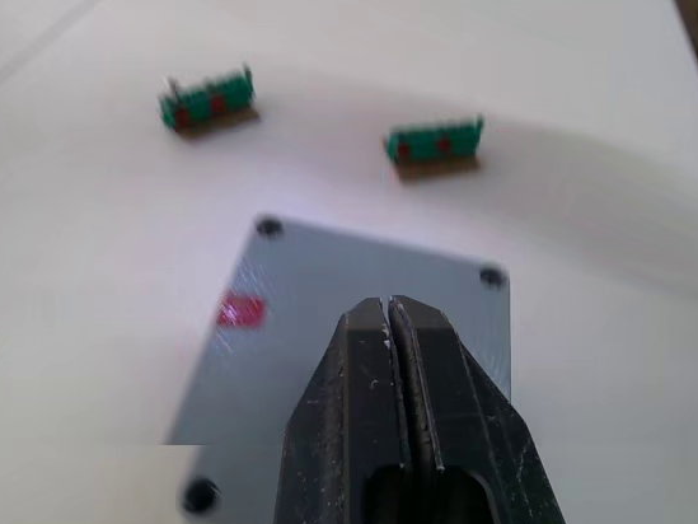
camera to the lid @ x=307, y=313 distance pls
About 131 millimetres
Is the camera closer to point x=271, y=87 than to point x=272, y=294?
No
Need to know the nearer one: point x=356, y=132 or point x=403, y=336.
Point x=403, y=336
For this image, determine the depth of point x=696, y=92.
About 346 millimetres
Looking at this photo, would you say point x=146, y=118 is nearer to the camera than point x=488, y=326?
No
